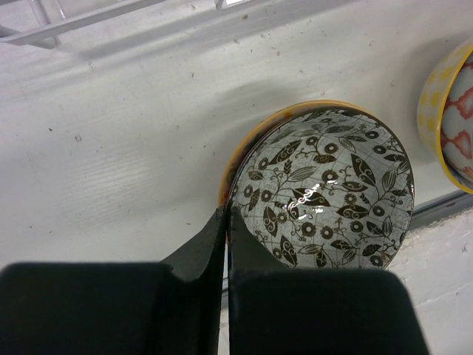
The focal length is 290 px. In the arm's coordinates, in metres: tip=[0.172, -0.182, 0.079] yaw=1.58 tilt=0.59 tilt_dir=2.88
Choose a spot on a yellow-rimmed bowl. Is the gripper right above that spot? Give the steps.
Yellow-rimmed bowl: pixel (437, 86)
Spot straight below the gripper: (211, 186)
Gap right in the image ≈ 0.141 m
Gap up in the image ≈ 0.073 m
Image right, in the arm's axes = (cos(yaw), sin(yaw)) = (cos(1.58), sin(1.58)) = (-0.009, 1.000)
Image up, in the arm's axes = (-sin(yaw), cos(yaw)) = (-1.000, -0.009)
Move = gap right × image right + gap up × image up = 0.141 × (-0.009, 1.000) + 0.073 × (-1.000, -0.009) = (-0.074, 0.140) m
Goal = tip + move = (0.172, -0.182) + (-0.074, 0.140) = (0.098, -0.042) m
Length of the move = √((-0.074)² + 0.140²) = 0.158 m
Lined up (within 0.02 m)? 0.158 ≥ 0.02, so no
